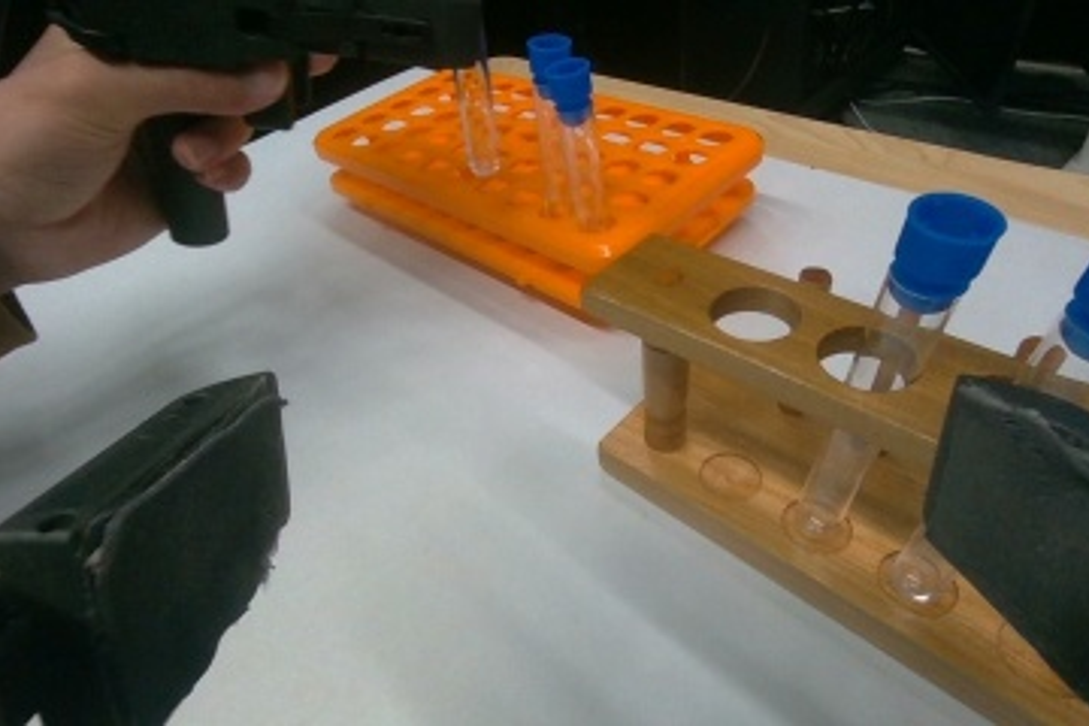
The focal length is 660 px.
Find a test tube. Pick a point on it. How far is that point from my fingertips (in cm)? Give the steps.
Where the fingertips would meet: pixel (589, 400), depth: about 11.2 cm
Test tube: pixel (567, 71), depth: about 23.8 cm
Ahead = object depth - fingertip depth = 23.8 - 11.2 = 12.6 cm
Right of the fingertips: about 0.2 cm
Down from the fingertips: about -11.2 cm
Total distance = sqrt(ahead^2 + right^2 + down^2) = sqrt(12.6^2 + 0.2^2 + (-11.2)^2) = 16.9 cm
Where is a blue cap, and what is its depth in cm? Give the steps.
Position in the image: (954, 225)
Edges: (903, 228), (975, 272)
Apparent span = sqrt((975 - 903)^2 + (272 - 228)^2) = 84 px
Real span: about 1.5 cm
Depth = focal length * real span / apparent span = 660 * 1.5 / 84 = 11.8 cm
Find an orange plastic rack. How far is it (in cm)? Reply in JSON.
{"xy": [679, 158], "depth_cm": 31.9}
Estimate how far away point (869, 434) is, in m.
0.143
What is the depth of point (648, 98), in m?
0.533
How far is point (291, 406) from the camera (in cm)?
29.8
